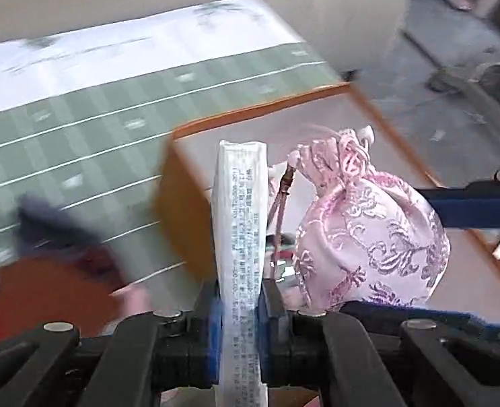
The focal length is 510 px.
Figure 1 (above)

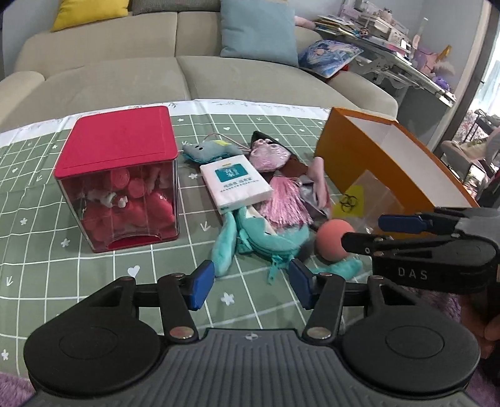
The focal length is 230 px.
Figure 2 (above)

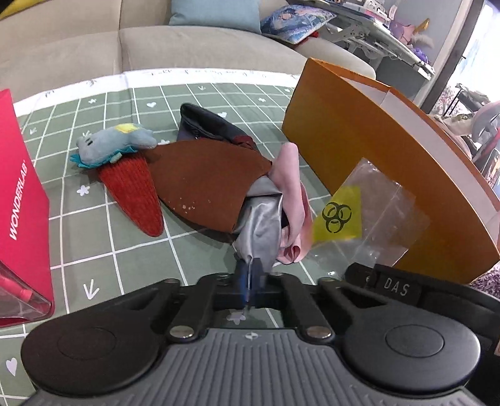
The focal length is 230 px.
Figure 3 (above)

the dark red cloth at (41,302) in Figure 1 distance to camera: 37.3 cm.
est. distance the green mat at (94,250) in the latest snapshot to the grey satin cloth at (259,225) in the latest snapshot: 13.3 cm.
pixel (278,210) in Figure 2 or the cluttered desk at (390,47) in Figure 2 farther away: The cluttered desk at (390,47) in Figure 2.
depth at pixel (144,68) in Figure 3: 40.6 cm.
